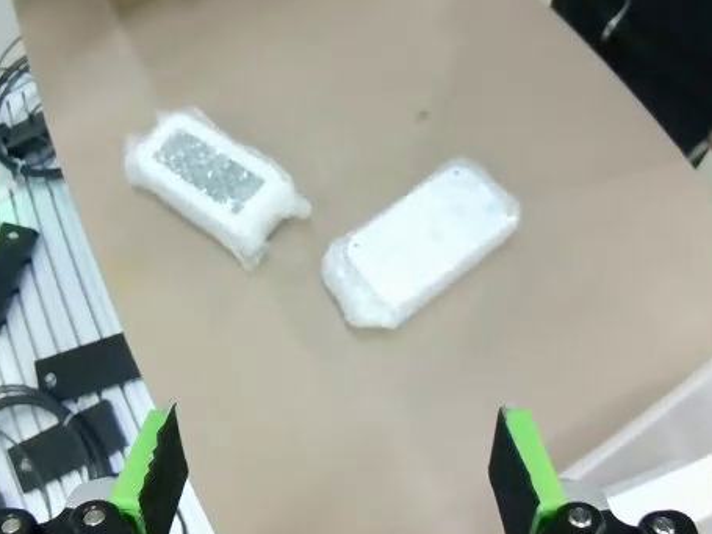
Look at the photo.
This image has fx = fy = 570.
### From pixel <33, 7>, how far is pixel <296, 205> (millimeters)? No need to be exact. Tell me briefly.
About 604 millimetres, straight-line.

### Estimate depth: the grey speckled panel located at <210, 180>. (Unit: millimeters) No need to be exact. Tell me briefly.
505 millimetres or so.

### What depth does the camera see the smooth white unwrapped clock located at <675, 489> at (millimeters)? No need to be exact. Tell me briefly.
The camera is 366 millimetres from the smooth white unwrapped clock located at <675, 489>.

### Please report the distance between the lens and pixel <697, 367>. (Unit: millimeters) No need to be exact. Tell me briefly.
447 millimetres from the camera.

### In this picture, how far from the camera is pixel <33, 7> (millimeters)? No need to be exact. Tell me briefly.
Close to 725 millimetres.

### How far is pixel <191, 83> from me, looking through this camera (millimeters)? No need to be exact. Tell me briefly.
619 millimetres, roughly.

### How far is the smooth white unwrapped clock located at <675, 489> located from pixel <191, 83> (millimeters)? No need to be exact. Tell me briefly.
My estimate is 629 millimetres.

